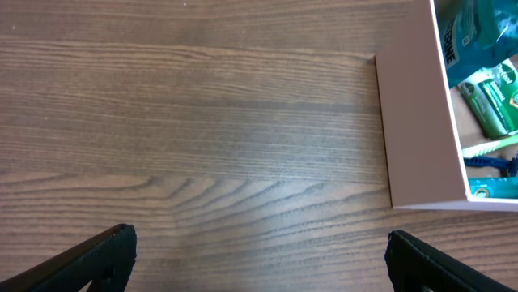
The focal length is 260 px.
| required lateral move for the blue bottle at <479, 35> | right |
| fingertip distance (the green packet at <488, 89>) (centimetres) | 33 |
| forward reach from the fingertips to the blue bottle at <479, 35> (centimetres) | 14 |
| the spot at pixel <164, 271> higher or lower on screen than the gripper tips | lower |
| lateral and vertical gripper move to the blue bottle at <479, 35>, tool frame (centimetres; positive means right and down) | (16, -6) |
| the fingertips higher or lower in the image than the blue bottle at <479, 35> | lower |
